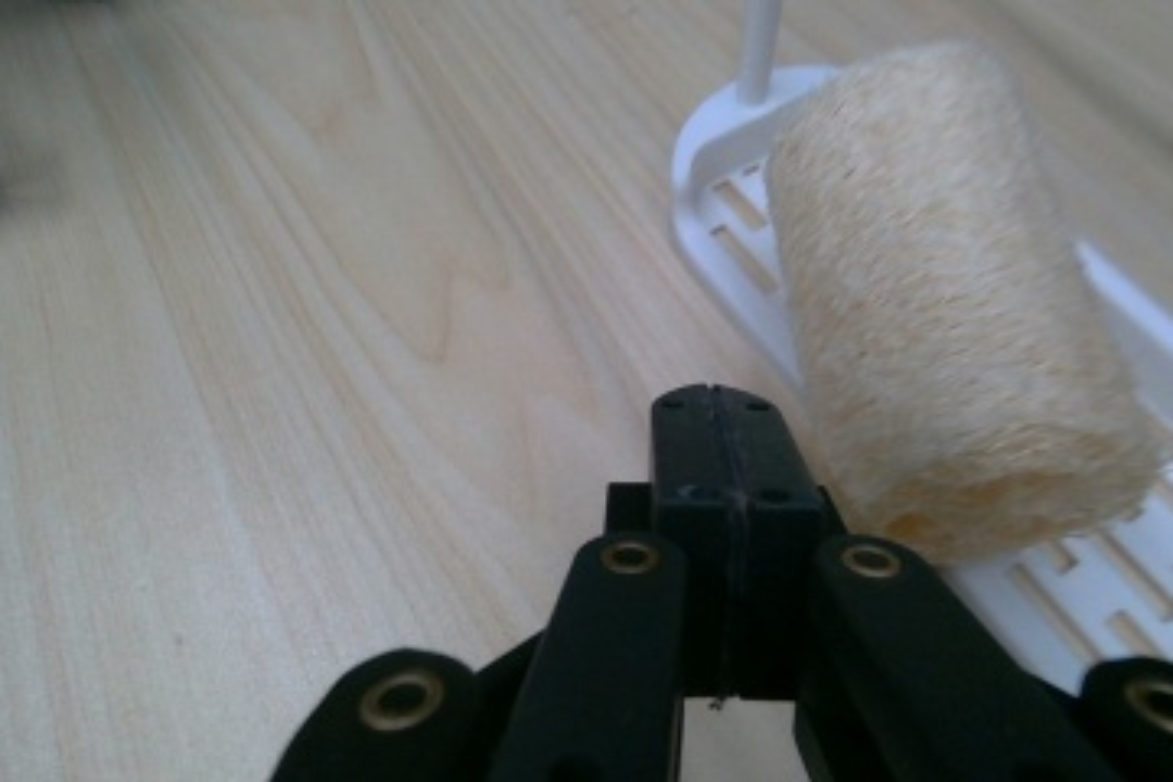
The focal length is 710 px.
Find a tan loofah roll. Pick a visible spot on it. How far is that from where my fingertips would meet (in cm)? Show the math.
Where the fingertips would meet: at (693, 432), depth: about 11.2 cm
Tan loofah roll: at (982, 421), depth: about 9.7 cm
Forward = object depth - fingertip depth = 9.7 - 11.2 = -1.5 cm
Right of the fingertips: about 3.8 cm
Down from the fingertips: about -0.2 cm
Total distance = sqrt(forward^2 + right^2 + down^2) = sqrt((-1.5)^2 + 3.8^2 + (-0.2)^2) = 4.1 cm
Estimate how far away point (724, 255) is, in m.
0.161
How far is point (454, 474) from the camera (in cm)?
14.4
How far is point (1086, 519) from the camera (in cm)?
10.5
